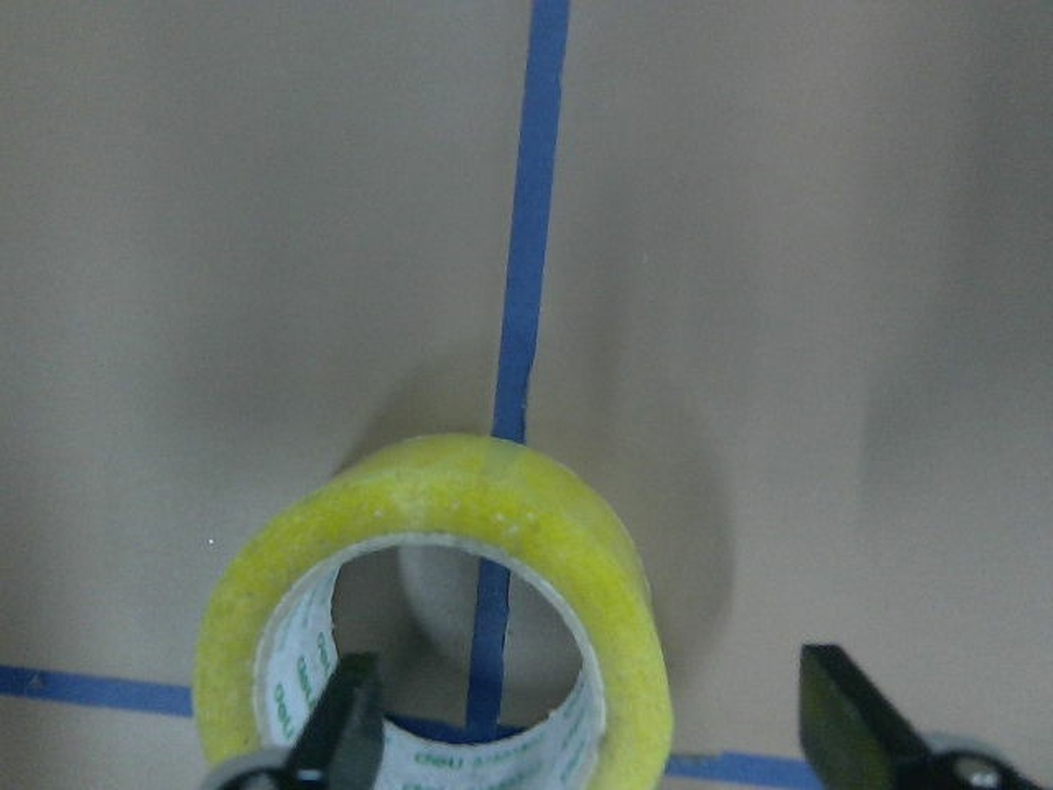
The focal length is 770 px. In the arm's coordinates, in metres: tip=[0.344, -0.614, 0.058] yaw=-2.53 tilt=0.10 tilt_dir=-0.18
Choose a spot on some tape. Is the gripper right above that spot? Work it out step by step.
Tape: at (496, 501)
Going straight down, the gripper lands at: (586, 661)
Offset right in the image: about -0.018 m
Offset up in the image: about 0.035 m
Image right, in the arm's axes = (cos(yaw), sin(yaw)) = (cos(-2.53), sin(-2.53)) = (-0.819, -0.574)
Image up, in the arm's axes = (-sin(yaw), cos(yaw)) = (0.574, -0.819)
Move = offset right * image right + offset up * image up = -0.018 * (-0.819, -0.574) + 0.035 * (0.574, -0.819) = (0.035, -0.018) m
Target = tip + move = (0.344, -0.614) + (0.035, -0.018) = (0.379, -0.632) m
Length of the move = sqrt(0.035^2 + (-0.018)^2) = 0.039 m
Lined up (within 0.02 m)? 0.039 >= 0.02, so no
